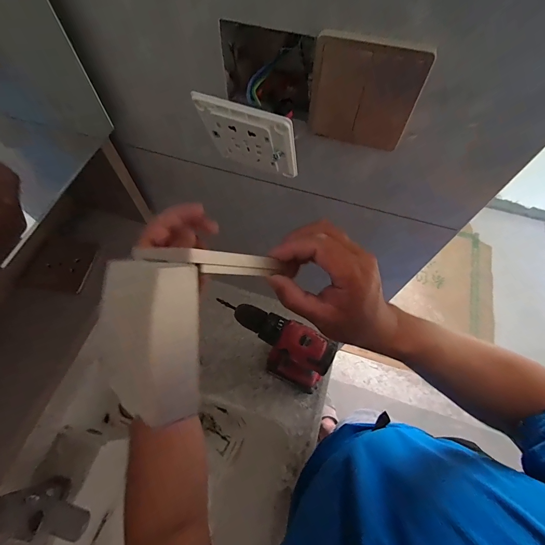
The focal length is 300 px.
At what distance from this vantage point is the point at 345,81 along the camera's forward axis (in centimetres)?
24.1

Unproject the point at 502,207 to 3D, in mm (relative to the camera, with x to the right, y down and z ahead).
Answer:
(1471, -416, 1931)

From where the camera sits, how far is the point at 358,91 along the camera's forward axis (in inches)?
9.61

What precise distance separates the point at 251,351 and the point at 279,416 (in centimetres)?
14.7

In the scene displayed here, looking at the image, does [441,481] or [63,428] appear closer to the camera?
[441,481]

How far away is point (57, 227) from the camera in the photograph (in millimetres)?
463

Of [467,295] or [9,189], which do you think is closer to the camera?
[9,189]

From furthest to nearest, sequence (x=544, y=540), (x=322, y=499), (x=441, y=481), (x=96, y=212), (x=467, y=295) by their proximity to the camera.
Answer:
(x=467, y=295) → (x=96, y=212) → (x=322, y=499) → (x=441, y=481) → (x=544, y=540)

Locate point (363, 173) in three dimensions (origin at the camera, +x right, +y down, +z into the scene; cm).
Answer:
(9.8, -10.7, 32.4)

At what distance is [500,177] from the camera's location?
0.283 meters

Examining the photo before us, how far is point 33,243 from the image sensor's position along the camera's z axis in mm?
451

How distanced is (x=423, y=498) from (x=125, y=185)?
1.603ft

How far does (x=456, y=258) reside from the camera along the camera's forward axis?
5.763 ft

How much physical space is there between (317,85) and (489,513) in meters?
0.342

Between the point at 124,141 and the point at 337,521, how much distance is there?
48.9cm

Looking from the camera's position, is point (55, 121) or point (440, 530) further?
point (55, 121)

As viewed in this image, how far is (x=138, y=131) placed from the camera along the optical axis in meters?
0.395

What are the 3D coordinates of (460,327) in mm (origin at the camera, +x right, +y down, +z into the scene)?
(1015, 296, 1633)

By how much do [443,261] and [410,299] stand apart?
13.77 inches

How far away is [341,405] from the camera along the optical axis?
4.473ft

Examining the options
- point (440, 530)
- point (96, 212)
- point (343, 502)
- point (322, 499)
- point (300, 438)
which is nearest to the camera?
point (440, 530)

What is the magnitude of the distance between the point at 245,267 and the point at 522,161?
0.858 feet

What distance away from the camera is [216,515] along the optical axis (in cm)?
67.0
